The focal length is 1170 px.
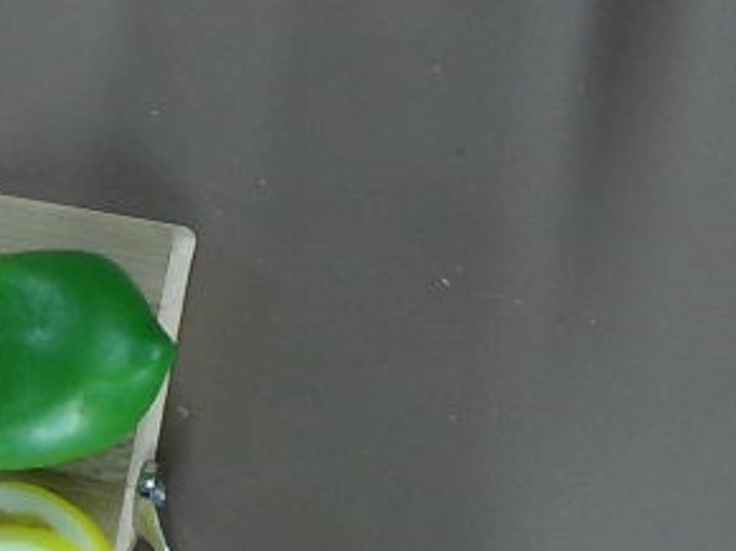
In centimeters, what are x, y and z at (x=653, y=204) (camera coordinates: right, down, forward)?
(7.5, -1.8, 30.3)

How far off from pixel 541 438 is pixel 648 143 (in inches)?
3.22

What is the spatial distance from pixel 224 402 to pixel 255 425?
0.010m

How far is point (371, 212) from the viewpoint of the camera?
312mm

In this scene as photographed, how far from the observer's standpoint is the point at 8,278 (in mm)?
268

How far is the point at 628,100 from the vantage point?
0.303 metres

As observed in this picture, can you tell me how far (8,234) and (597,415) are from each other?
0.515ft

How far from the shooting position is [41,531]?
0.296m

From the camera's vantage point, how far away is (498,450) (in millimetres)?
309

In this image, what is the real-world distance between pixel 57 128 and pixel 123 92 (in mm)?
20

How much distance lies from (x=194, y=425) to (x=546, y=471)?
93 mm

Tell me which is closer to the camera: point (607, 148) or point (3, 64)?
point (607, 148)

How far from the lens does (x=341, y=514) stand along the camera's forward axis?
314 mm

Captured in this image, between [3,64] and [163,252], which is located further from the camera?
[3,64]

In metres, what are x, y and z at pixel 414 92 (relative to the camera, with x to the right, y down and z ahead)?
(0.012, -0.049, 0.310)

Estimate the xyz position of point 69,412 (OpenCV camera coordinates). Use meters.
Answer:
(-0.063, 0.029, 0.264)

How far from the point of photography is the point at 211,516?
31.9 cm

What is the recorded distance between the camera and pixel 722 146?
30.0 centimetres

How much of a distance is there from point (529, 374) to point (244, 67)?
0.111 metres

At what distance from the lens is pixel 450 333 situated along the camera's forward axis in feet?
1.018
